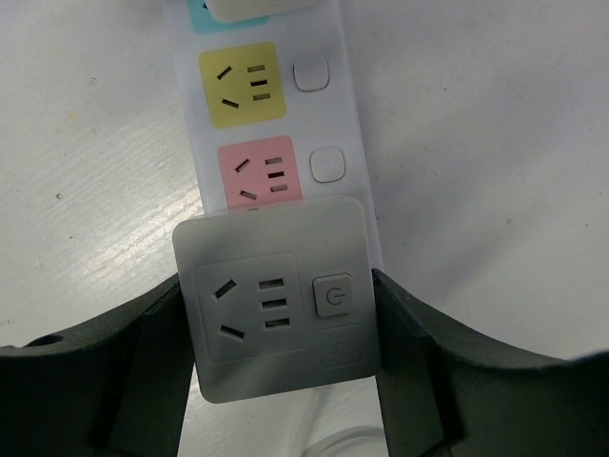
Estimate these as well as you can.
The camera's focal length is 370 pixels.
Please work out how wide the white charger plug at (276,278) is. roughly 5.7 cm
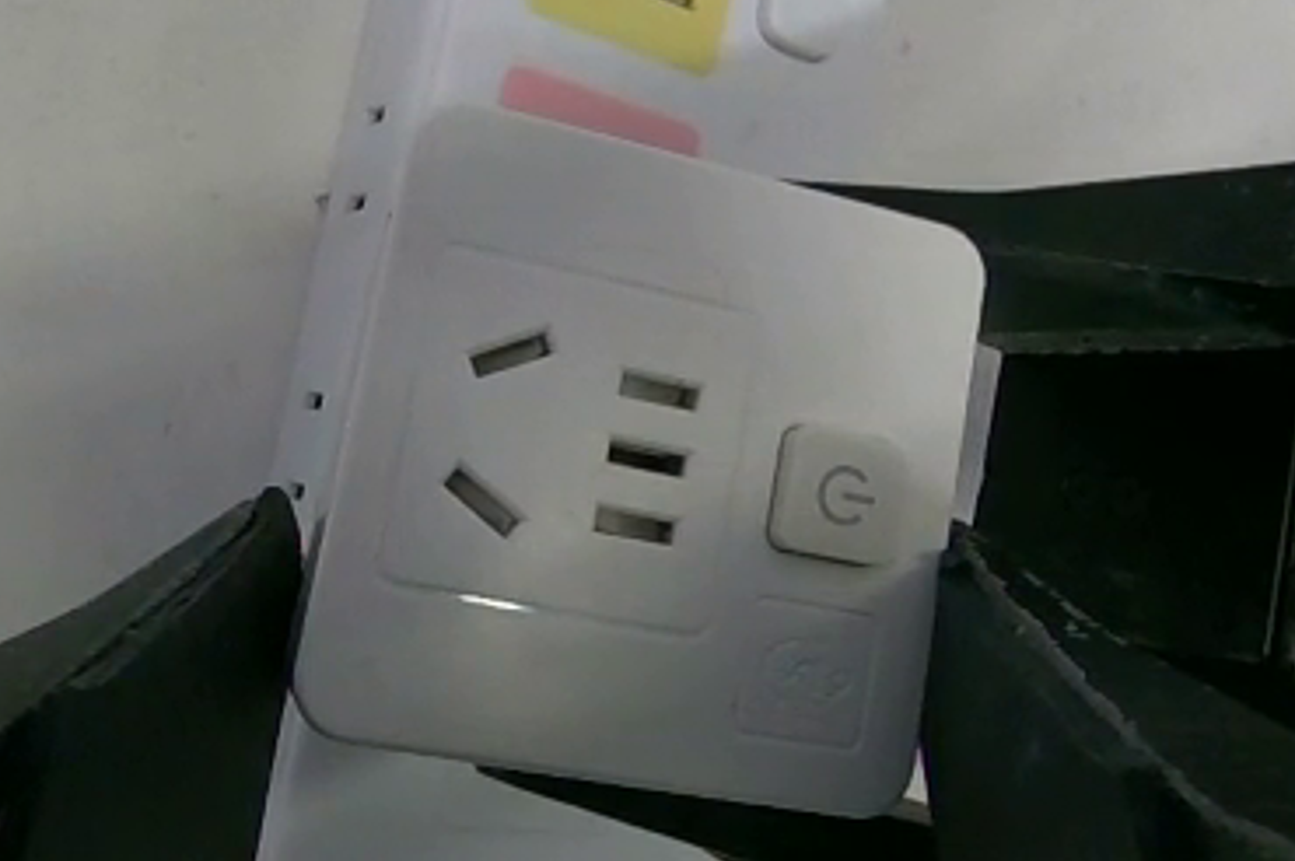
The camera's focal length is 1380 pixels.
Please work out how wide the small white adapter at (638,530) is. roughly 6.0 cm
